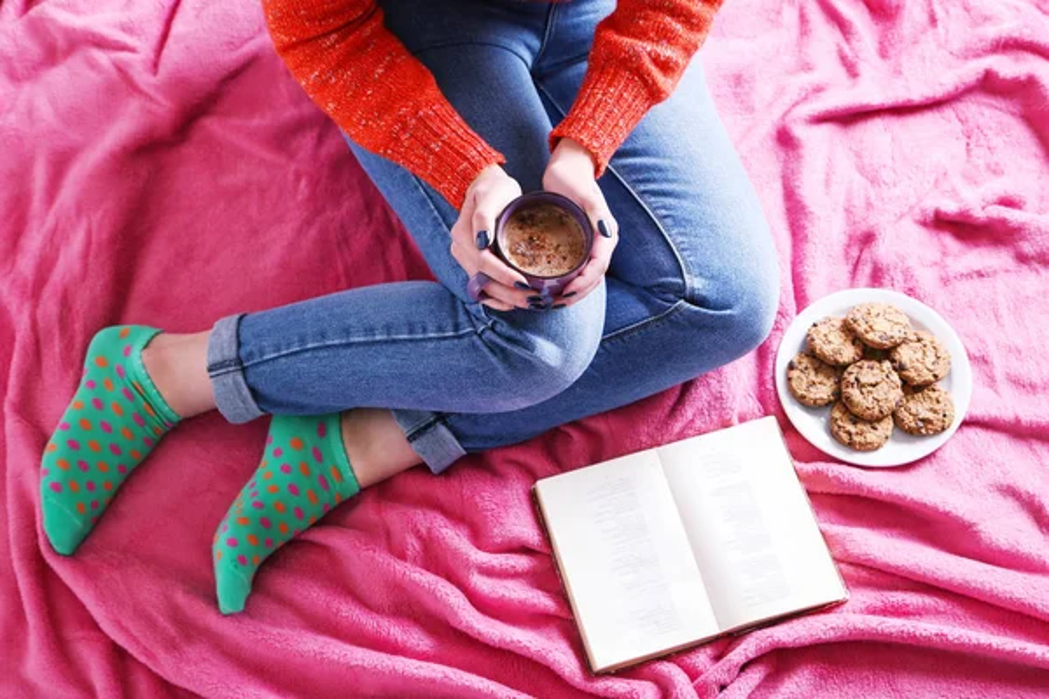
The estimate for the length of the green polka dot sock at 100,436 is 0.8 ft.
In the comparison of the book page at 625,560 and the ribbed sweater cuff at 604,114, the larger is the book page.
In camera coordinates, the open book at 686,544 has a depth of 4.4 ft.
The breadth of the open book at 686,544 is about 0.8 ft.
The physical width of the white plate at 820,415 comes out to 0.6 ft.
